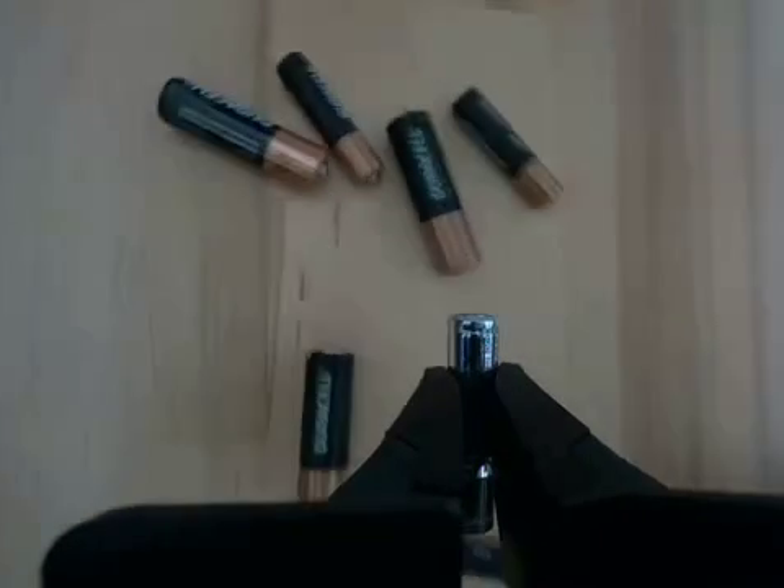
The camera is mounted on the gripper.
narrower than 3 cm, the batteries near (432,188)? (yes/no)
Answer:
Yes.
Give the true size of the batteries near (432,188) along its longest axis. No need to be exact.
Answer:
5 cm.
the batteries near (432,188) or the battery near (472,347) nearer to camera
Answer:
The battery.
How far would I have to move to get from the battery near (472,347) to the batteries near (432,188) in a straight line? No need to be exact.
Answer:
7 cm.
